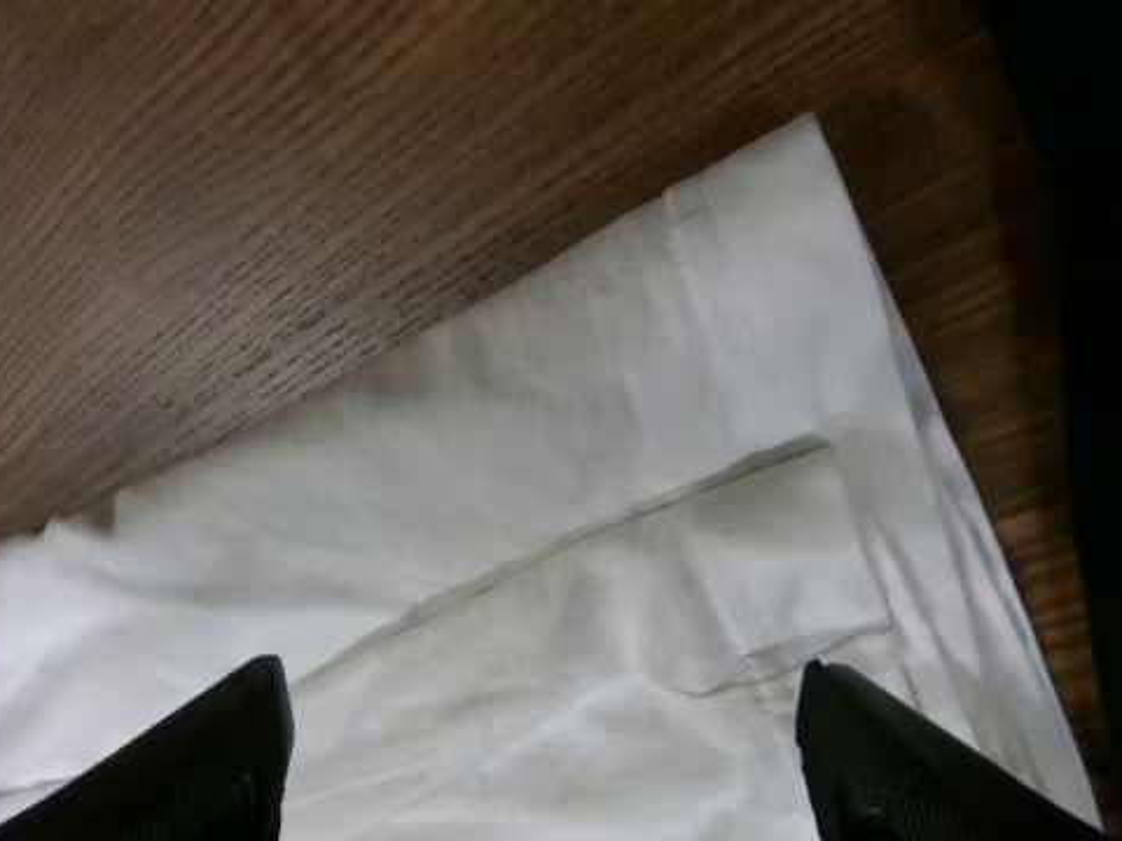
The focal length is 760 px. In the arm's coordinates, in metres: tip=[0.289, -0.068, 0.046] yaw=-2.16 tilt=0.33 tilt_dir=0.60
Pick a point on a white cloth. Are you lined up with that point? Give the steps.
White cloth: pixel (622, 503)
Going straight down, the gripper lands at: (643, 531)
Error right in the picture: about -0.003 m
Error up in the picture: about 0.005 m
Picture right, in the arm's axes = (cos(yaw), sin(yaw)) = (cos(-2.16), sin(-2.16)) = (-0.556, -0.831)
Picture up, in the arm's axes = (-sin(yaw), cos(yaw)) = (0.831, -0.556)
Move = error right * picture right + error up * picture up = -0.003 * (-0.556, -0.831) + 0.005 * (0.831, -0.556) = (0.006, 0.000) m
Target = tip + move = (0.289, -0.068) + (0.006, 0.000) = (0.295, -0.068) m
Distance to move = sqrt(0.006^2 + 0.000^2) = 0.006 m
Lined up (within 0.02 m)? 0.006 < 0.02, so yes
